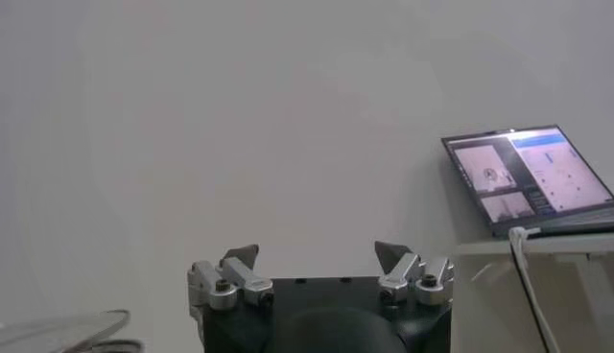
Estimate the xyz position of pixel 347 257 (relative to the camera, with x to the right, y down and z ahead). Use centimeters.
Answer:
(8.1, 15.8, 66.3)

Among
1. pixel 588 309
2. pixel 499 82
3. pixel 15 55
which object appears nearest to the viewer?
pixel 588 309

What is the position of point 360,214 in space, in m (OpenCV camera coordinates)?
(0.110, 0.070, 0.683)

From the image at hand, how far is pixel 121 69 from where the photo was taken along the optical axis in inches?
25.83

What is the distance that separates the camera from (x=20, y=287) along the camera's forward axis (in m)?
0.563

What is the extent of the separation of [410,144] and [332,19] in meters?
0.350

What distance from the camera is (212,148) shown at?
2.173 ft

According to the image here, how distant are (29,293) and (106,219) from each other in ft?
0.572

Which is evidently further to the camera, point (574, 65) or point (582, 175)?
point (574, 65)

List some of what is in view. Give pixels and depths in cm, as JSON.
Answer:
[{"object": "open laptop", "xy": [530, 176], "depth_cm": 68.2}]

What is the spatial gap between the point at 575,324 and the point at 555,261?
0.422ft

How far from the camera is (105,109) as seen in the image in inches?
25.20

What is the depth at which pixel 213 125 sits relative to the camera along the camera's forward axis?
66.9cm

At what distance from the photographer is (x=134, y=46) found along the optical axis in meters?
0.667

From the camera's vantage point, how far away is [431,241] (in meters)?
0.695

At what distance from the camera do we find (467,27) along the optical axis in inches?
32.36

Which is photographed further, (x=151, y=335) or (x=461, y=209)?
(x=461, y=209)

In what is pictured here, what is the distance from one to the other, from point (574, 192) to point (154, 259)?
34.99 inches
